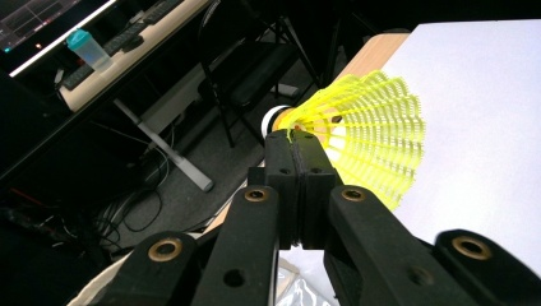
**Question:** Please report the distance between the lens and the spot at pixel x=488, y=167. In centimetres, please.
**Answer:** Approximately 31.9 centimetres.

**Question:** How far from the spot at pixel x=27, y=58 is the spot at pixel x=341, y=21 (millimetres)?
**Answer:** ~1430 millimetres

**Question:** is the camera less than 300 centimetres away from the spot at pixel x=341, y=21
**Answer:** Yes.

